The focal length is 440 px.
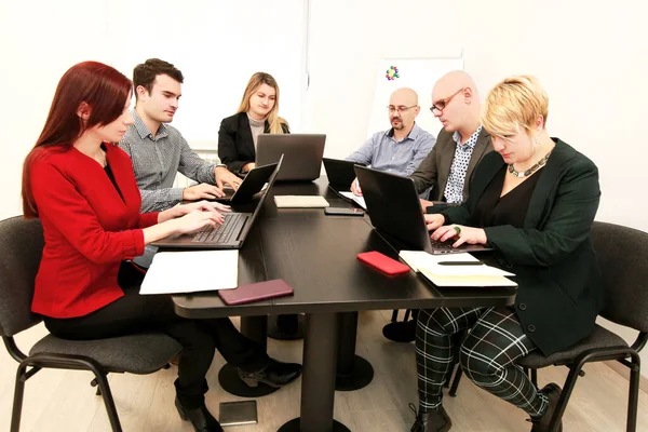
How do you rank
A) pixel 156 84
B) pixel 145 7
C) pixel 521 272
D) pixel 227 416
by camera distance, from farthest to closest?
pixel 145 7 > pixel 156 84 > pixel 227 416 > pixel 521 272

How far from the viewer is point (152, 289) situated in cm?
95

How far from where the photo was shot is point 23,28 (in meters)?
3.05

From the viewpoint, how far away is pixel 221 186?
2.11 m

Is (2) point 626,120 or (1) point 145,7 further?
(1) point 145,7

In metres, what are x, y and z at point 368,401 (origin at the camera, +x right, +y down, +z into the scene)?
(0.18, 0.76, 1.82)

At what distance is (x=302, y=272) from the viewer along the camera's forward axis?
1120 mm

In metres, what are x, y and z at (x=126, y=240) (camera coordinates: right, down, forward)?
(-0.54, 0.07, 1.22)

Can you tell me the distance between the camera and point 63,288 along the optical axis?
122cm

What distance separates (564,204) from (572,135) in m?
1.20

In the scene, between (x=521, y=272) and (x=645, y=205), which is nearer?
(x=521, y=272)

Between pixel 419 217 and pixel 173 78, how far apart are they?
1.38 meters

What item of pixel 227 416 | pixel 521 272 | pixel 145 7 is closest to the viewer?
pixel 521 272

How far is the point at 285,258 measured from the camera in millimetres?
1214

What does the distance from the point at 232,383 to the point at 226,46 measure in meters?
2.68

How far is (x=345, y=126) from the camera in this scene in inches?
152

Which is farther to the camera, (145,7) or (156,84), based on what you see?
(145,7)

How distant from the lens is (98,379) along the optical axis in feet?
3.80

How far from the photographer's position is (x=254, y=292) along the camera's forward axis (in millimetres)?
966

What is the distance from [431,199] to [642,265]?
1.15 metres

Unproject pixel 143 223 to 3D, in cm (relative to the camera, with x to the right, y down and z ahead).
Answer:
(-63, 2, 155)

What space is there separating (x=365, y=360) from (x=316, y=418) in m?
0.70

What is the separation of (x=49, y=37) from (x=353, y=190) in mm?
2566
